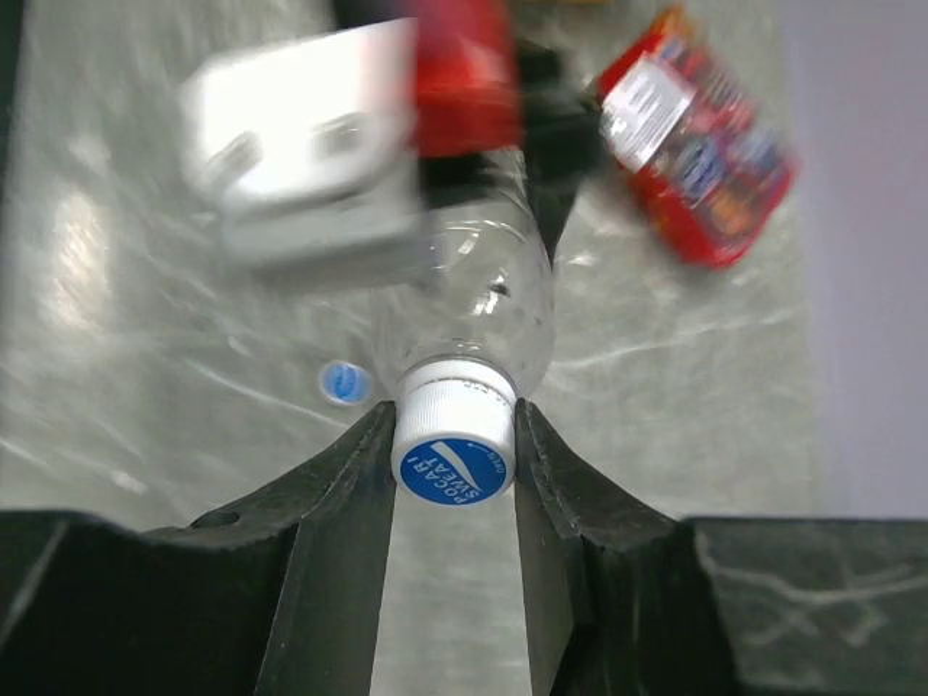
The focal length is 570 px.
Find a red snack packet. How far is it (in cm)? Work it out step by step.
Position in the image: (711, 170)
Edges: (621, 57), (758, 233)
Apparent span = sqrt((758 - 621)**2 + (233 - 57)**2) = 223 px
Actual span ~ 20.2 cm
Distance from the camera = focal length * actual span / apparent span = 570 * 20.2 / 223 = 51.6 cm
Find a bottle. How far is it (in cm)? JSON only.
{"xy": [466, 340], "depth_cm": 14.8}
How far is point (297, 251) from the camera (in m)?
0.105
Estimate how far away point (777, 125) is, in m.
0.640
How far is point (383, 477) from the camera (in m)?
0.123
